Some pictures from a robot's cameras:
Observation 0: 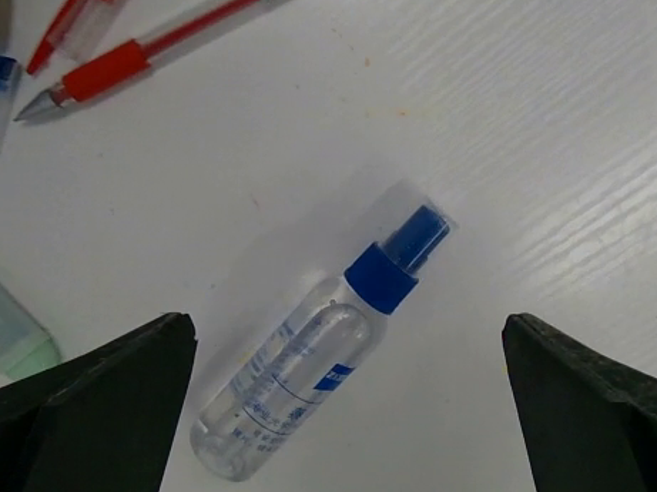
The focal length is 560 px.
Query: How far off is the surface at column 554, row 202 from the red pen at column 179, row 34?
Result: About 5.8 inches.
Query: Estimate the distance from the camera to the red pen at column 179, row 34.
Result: About 7.8 inches.
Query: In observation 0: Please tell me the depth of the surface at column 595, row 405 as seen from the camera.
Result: About 3.4 inches.
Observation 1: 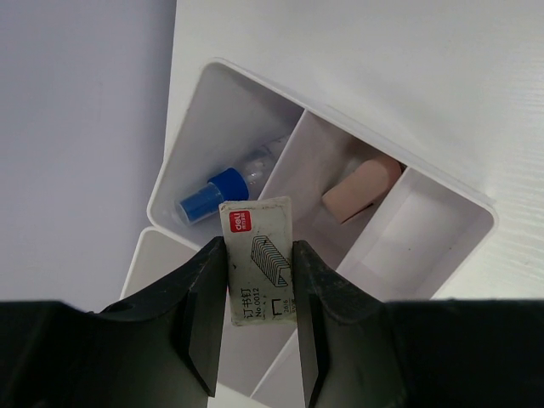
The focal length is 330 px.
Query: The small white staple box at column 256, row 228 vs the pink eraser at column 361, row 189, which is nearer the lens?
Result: The small white staple box.
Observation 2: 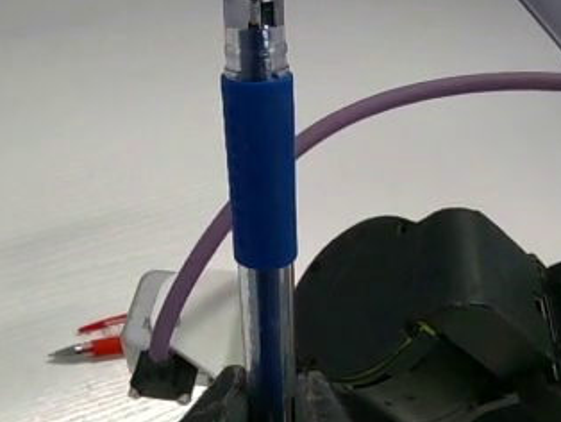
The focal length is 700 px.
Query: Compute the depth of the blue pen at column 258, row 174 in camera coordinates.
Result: About 4.0 inches.
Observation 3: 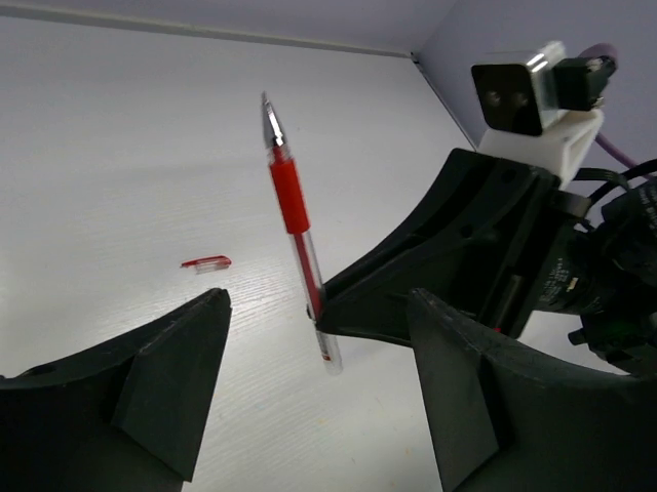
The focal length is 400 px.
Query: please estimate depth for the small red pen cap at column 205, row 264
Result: About 16.6 inches.
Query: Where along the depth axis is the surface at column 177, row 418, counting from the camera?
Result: About 4.1 inches.
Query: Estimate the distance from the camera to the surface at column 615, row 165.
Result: About 27.6 inches.
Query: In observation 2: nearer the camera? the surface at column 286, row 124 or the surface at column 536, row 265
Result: The surface at column 286, row 124.
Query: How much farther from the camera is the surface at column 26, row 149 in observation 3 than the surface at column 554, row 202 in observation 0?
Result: 7.3 inches.
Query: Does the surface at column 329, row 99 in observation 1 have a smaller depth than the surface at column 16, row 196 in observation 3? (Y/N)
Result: Y.
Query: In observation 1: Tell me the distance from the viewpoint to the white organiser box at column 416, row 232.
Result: About 9.3 inches.
